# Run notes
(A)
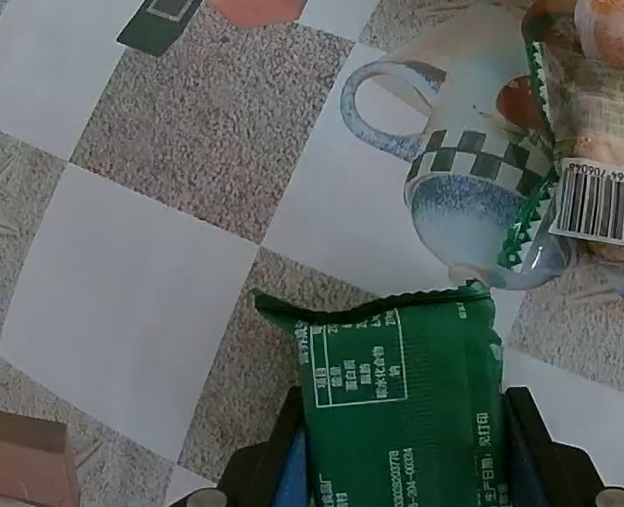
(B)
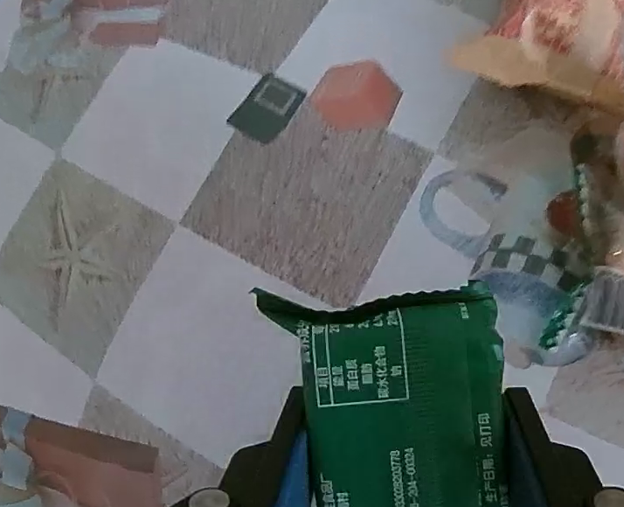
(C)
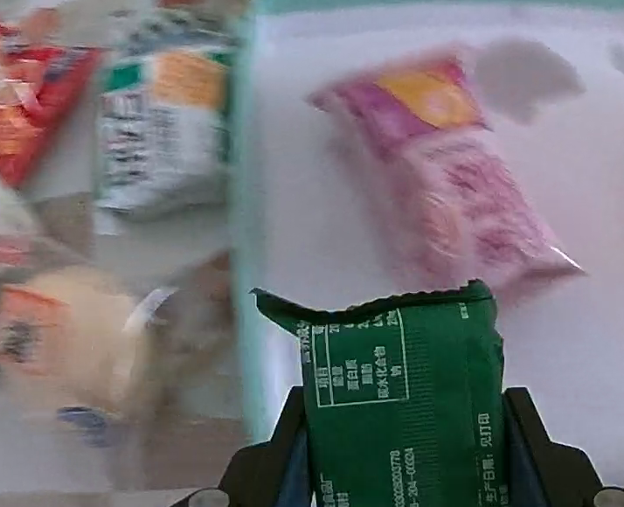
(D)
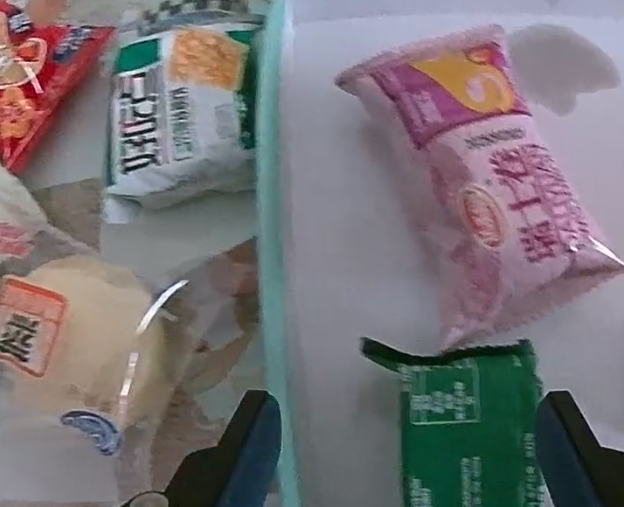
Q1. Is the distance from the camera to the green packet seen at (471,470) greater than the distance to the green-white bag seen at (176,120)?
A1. no

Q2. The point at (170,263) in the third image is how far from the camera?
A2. 20.6 cm

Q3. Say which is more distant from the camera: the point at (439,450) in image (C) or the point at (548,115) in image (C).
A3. the point at (548,115) in image (C)

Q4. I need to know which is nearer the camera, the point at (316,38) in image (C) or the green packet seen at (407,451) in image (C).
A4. the green packet seen at (407,451) in image (C)

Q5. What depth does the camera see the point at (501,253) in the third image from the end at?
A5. 16.4 cm

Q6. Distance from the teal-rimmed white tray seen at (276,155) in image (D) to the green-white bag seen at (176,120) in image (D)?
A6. 3.9 cm

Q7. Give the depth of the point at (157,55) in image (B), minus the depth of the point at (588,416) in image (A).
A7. 8.3 cm

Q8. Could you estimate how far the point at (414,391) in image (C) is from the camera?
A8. 10.2 cm

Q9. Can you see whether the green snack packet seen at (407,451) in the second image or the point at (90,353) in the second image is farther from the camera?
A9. the point at (90,353) in the second image

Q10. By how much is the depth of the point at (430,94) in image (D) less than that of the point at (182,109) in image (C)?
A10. 3.9 cm

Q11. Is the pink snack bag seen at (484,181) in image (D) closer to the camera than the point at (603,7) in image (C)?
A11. yes

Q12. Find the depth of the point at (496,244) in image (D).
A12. 14.2 cm

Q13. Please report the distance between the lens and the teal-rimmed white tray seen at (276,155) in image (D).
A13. 17.8 cm

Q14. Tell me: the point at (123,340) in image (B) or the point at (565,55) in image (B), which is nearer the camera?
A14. the point at (565,55) in image (B)

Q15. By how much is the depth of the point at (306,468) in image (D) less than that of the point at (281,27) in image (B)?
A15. 3.4 cm

